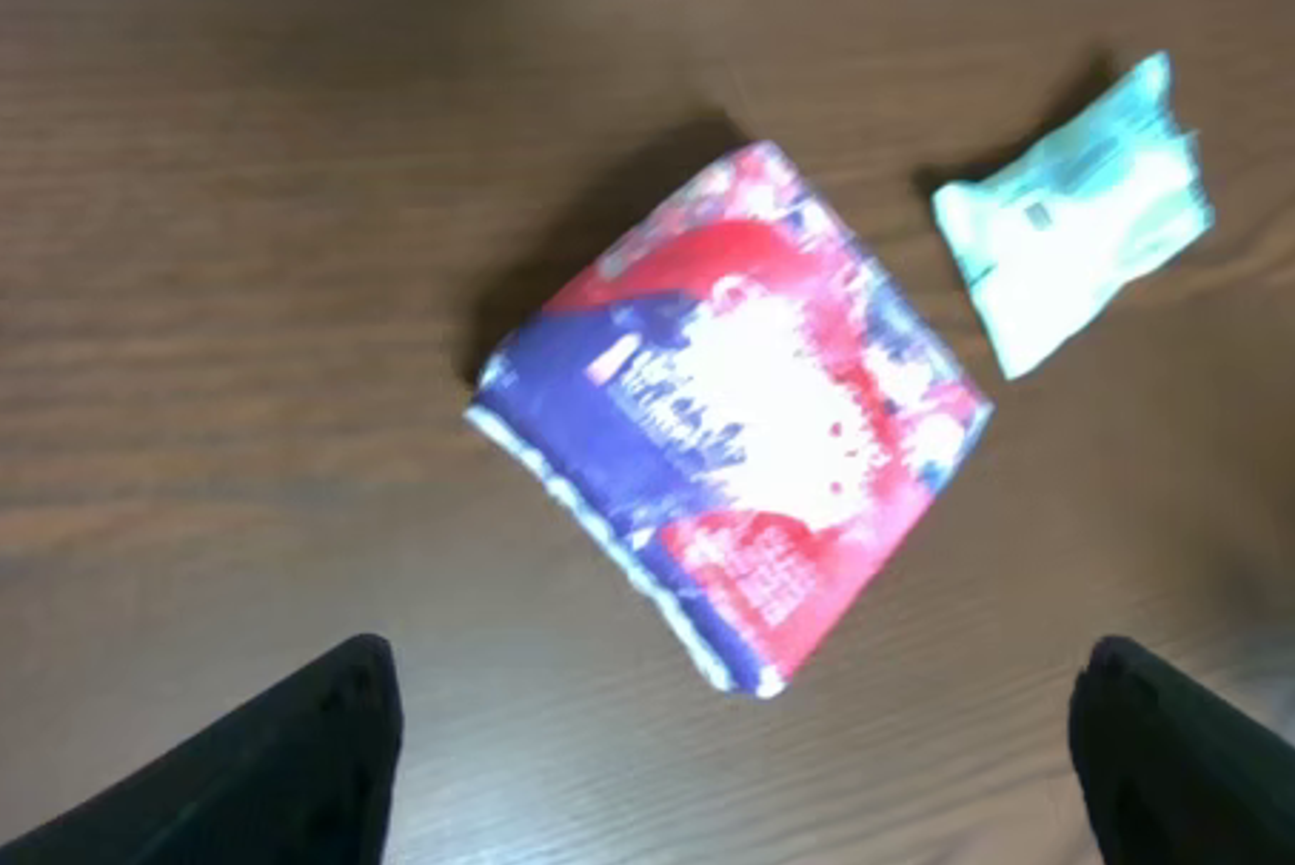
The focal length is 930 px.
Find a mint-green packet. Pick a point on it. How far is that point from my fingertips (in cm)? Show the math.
Where the fingertips would meet: pixel (723, 687), depth ≈ 9.5 cm
Mint-green packet: pixel (1056, 229), depth ≈ 35.5 cm
Forward = object depth − fingertip depth = 35.5 − 9.5 = 26.0 cm
Right of the fingertips ≈ 12.5 cm
Down from the fingertips ≈ -8.3 cm
Straight-line distance = √(forward² + right² + down²) = √(26.0² + 12.5² + (-8.3)²) = 30.0 cm
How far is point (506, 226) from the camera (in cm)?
31.8
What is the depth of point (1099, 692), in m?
0.089
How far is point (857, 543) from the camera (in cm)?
28.9
